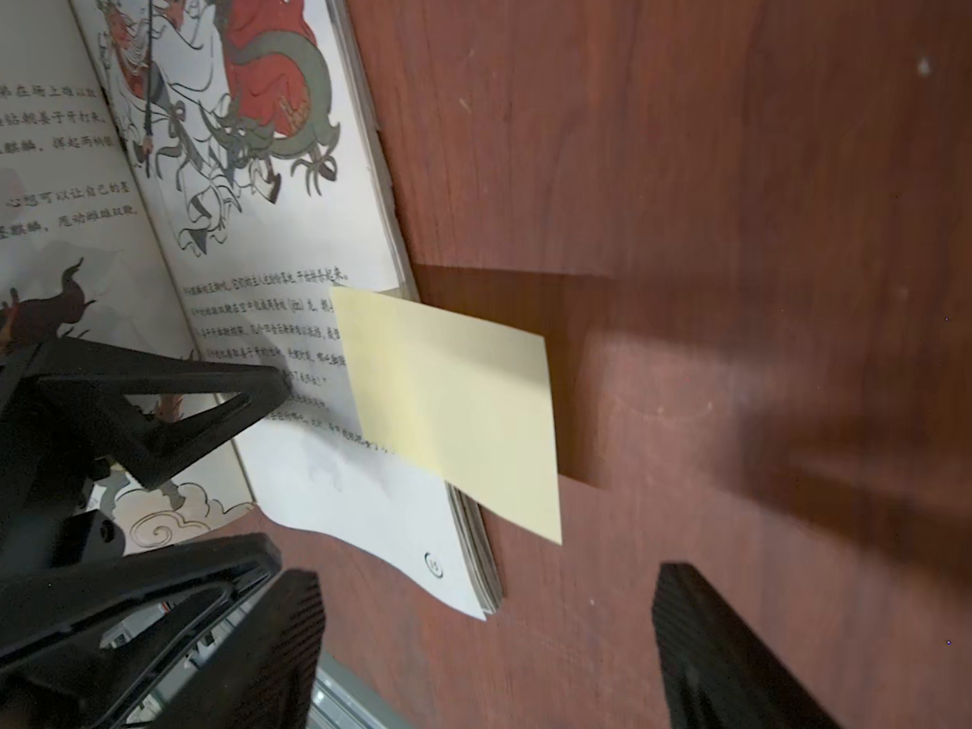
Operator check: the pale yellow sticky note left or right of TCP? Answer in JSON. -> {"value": "left"}
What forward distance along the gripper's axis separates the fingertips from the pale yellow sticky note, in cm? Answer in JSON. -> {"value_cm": 5.8}
